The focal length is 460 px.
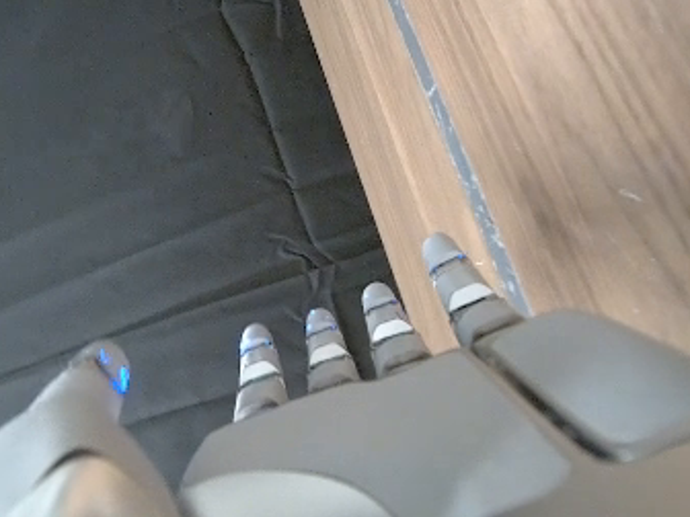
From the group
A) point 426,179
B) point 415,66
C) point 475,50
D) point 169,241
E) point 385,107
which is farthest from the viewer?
point 169,241

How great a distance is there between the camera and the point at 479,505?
0.177 feet

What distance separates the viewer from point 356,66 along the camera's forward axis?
42.9 cm

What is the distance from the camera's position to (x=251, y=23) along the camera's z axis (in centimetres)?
63.5

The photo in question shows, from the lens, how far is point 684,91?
0.137 m

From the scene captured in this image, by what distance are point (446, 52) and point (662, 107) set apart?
0.422ft

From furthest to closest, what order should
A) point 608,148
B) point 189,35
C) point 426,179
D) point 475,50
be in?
point 189,35 → point 426,179 → point 475,50 → point 608,148

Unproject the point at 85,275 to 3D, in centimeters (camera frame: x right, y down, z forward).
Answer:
(-32.8, 2.0, 52.5)

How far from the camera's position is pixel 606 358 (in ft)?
0.223

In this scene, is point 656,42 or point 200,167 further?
point 200,167

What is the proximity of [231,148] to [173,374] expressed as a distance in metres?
0.274

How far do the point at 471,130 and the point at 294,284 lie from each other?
0.331m

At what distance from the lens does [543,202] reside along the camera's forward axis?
0.692 feet

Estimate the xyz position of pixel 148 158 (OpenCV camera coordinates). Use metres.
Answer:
(-0.262, -0.122, 0.572)

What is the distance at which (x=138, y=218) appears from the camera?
550 millimetres

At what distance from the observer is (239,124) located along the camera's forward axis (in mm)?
594

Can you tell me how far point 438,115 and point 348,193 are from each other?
0.993 ft

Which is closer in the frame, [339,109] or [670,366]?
[670,366]

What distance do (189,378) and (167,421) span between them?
0.166ft

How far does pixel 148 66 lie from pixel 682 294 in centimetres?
64.1

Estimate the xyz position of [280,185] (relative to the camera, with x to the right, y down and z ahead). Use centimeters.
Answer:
(-8.6, -8.5, 57.7)

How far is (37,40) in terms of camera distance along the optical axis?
61.8 cm

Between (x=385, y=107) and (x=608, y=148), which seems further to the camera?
(x=385, y=107)
